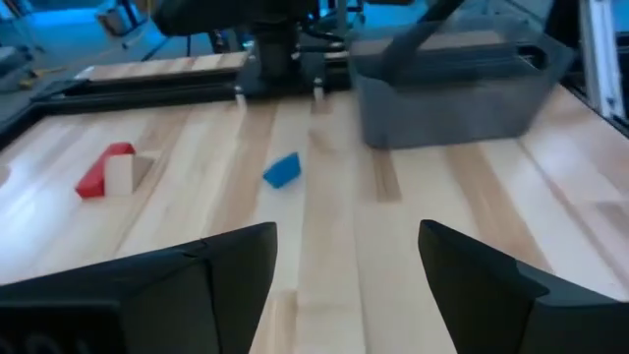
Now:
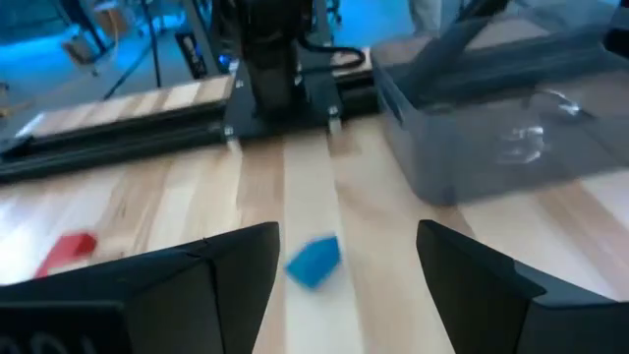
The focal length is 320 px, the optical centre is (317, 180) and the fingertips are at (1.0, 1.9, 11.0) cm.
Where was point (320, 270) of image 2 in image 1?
[286, 178]
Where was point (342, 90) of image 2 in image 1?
[328, 67]
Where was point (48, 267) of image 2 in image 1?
[102, 163]
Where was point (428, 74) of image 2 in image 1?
[391, 62]
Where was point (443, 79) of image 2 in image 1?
[403, 68]
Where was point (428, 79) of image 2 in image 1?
[393, 67]
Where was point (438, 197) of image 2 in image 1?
[377, 143]
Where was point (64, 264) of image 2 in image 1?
[113, 160]
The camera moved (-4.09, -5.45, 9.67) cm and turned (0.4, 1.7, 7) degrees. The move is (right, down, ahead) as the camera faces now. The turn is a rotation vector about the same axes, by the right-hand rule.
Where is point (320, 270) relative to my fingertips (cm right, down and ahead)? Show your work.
In image 1: (286, 178)
Lens distortion: small
Corrected for the turn = (286, 178) rotated by (-0.4, -1.7, -7) degrees = (277, 185)
Disparity in y = 185 - 270 = -85 px
Pixels from centre = 185 - 180 = 5 px
Depth = (focal length · move down - pixels from centre · move ahead) / disparity = (320 · (-5.45) - 5 · 9.67) / (-85) = (-1744 - 48.35) / (-85) = -1792.35 / (-85) = 21.1 cm
Right of the camera = (x - centre x) · depth / focal length = (320 - 317) · 21.1 / 320 = 0.2 cm
Down from the camera = (y - centre y) · depth / focal length = (270 - 180) · 21.1 / 320 = 5.9 cm
Offset = (right, down, depth) - fingertips = (0.2, 5.9, 21.1) - (1.0, 1.9, 11.0) = (-0.8, 4.0, 10.1) cm
Would closing now pinch that exact spot? no
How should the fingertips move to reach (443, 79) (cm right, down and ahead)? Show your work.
In image 1: (403, 68)
Lens distortion: small
Corrected for the turn = (403, 68) rotated by (-0.4, -1.7, -7) degrees = (379, 62)
Disparity in x = 379 - 443 = -64 px
Pixels from centre = 379 - 317 = 62 px
Depth = (focal length · move right - pixels from centre · move ahead) / disparity = (320 · (-4.09) - 62 · 9.67) / (-64) = (-1308.8 - 599.54) / (-64) = -1908.34 / (-64) = 29.8 cm
Right of the camera ≈ 11.9 cm
Down from the camera ≈ -9.5 cm
Offset = (right, down, depth) - fingertips = (11.9, -9.5, 29.8) - (1.0, 1.9, 11.0) = (10.9, -11.4, 18.8) cm
Would closing now pinch that exact spot? no
